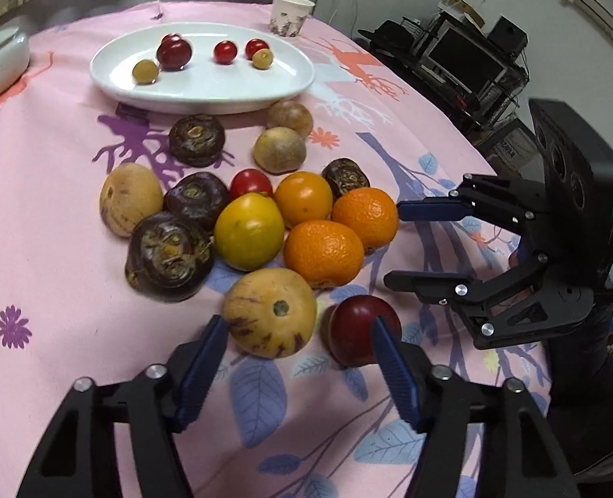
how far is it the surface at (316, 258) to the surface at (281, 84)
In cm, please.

23.7

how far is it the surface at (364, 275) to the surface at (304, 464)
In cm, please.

12.9

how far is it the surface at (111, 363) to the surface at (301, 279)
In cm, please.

10.8

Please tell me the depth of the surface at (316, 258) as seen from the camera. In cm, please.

13.6

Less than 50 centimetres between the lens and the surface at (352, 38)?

no

